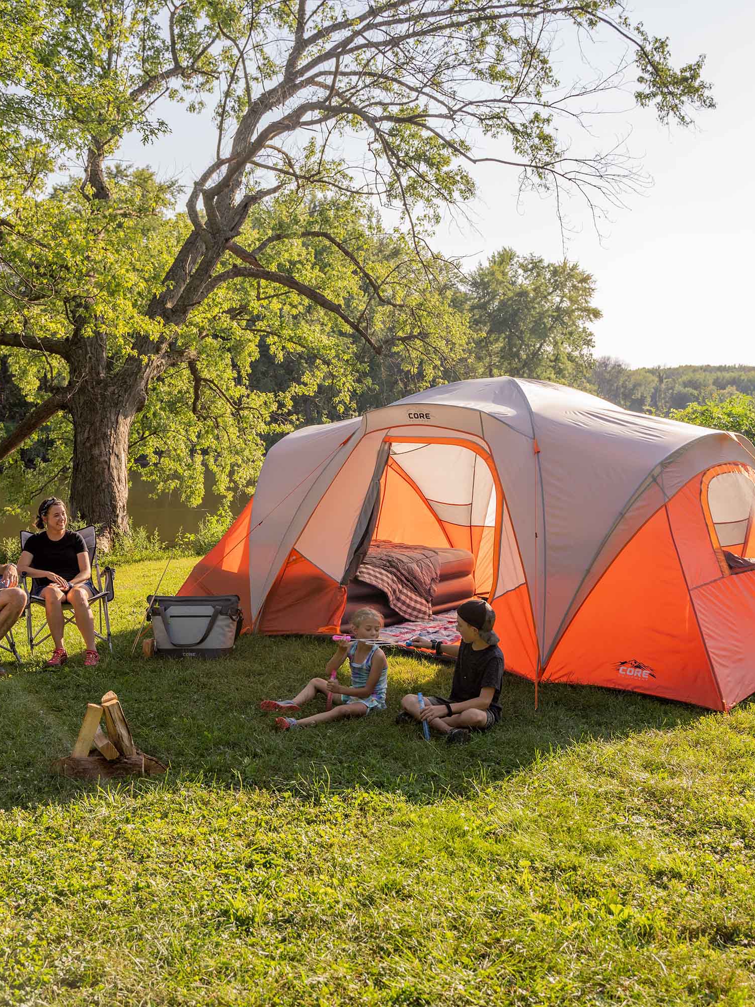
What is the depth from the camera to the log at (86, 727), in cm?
381.1
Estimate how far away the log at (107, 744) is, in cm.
381.1
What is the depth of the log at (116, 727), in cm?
385.4
